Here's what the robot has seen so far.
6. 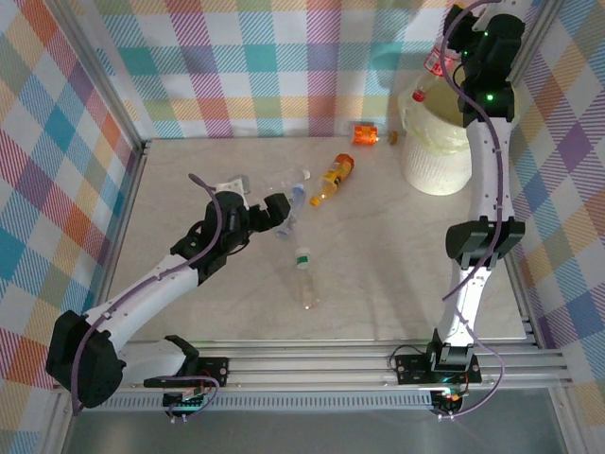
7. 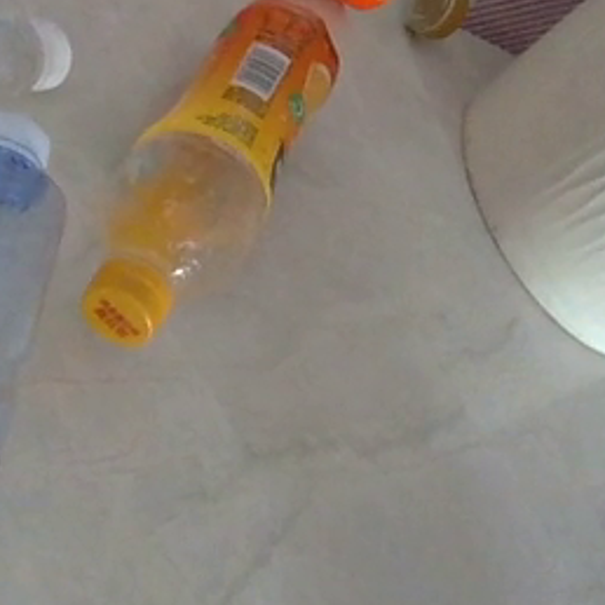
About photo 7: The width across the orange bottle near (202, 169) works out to 6.3 cm.
